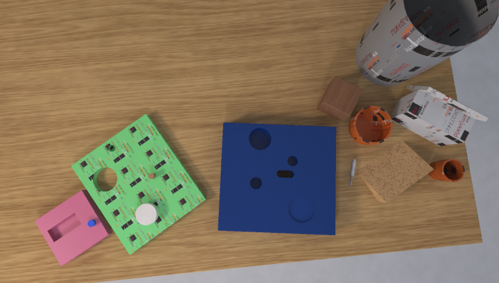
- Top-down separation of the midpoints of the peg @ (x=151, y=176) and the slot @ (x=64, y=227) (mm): 187
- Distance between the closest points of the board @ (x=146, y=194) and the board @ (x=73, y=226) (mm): 7
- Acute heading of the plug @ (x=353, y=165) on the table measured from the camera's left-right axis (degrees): 79
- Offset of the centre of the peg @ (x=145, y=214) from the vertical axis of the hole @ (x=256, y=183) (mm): 210
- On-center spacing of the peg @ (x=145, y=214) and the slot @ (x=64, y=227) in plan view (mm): 157
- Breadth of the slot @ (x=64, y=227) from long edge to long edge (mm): 25
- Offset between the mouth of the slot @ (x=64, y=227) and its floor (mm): 11
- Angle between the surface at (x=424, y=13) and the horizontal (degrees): 88
